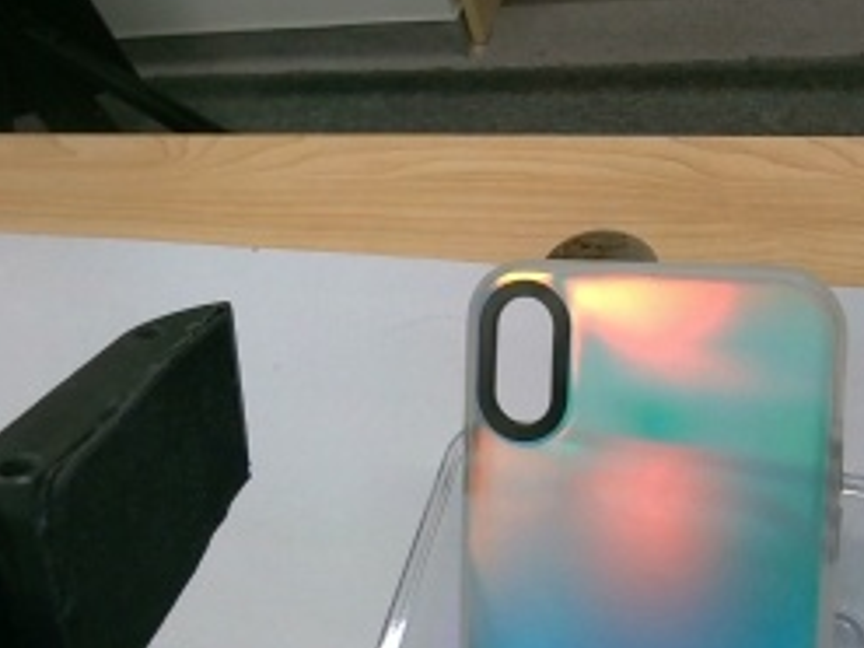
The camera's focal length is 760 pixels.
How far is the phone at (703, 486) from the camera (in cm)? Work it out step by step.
Actual span ≈ 7.1 cm
Edge pixels: (468, 482), (839, 489)
Span in the image = √((839 - 468)² + (489 - 482)²) = 371 px
Depth = focal length · actual span / span in the image = 760 · 7.1 / 371 = 14.5 cm
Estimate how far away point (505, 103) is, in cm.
138.5
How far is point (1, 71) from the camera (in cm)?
133.3
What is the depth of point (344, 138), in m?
0.405
